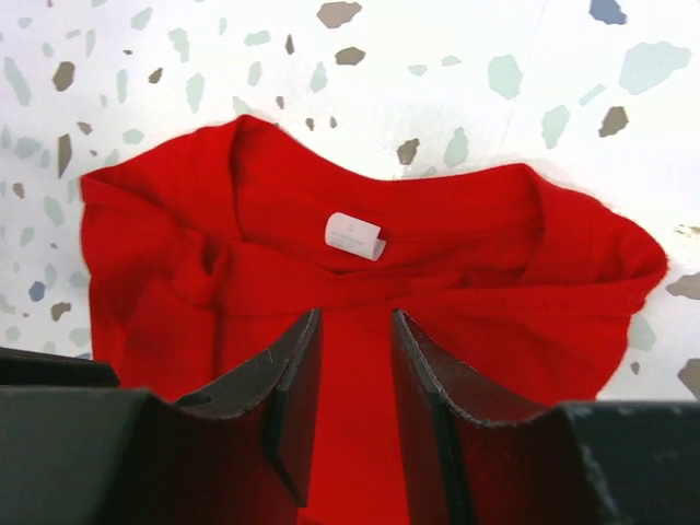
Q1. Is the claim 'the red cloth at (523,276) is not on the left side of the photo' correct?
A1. Yes.

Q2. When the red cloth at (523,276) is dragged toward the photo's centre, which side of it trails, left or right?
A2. Right.

